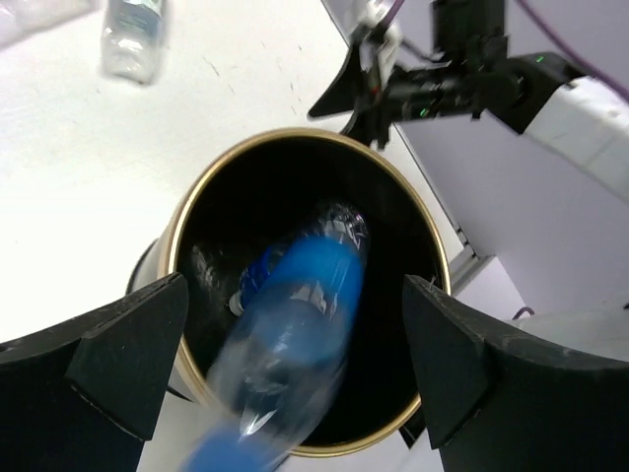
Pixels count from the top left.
Which one is farther, camera-wise: the spot at (x=368, y=67) or the spot at (x=211, y=198)? Tell me briefly.
The spot at (x=368, y=67), I'd say.
Say the depth of the spot at (x=60, y=365). Answer in inches. A rough figure will do. Tell me briefly.
Somewhere near 3in.
Camera distance of the spot at (x=575, y=141)? Answer in inches. A rough figure will do. Tell me briefly.
14in.
The spot at (x=542, y=220) is less than 44in from camera, true? Return a boolean.
true
